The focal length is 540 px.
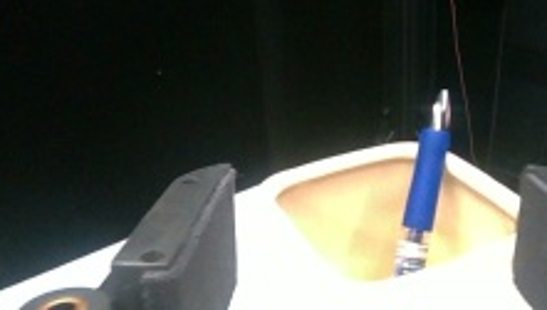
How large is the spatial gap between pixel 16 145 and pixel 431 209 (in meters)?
0.904

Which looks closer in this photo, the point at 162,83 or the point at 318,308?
the point at 318,308

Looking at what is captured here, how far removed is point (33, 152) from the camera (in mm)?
969

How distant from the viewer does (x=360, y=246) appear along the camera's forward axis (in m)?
0.231

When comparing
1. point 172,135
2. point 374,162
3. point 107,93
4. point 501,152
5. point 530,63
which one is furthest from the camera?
point 501,152

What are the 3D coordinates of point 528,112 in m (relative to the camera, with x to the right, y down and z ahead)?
(0.627, -0.104, 1.274)

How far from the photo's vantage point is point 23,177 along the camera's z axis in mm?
973

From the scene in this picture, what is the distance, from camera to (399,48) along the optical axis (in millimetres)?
1252

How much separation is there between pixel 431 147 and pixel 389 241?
55 mm

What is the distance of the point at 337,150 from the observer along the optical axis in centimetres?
135.2

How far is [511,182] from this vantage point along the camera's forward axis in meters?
1.354

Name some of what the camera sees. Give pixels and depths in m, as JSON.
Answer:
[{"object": "pen", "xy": [426, 199], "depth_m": 0.194}]

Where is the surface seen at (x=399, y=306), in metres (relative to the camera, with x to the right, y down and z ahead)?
(0.035, 0.041, 0.144)

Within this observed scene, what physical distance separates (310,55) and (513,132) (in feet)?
1.784

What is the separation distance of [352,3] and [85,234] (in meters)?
0.762

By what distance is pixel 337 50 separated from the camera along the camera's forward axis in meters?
1.259

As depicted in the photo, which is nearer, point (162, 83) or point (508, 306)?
point (508, 306)

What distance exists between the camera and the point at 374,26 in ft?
4.256
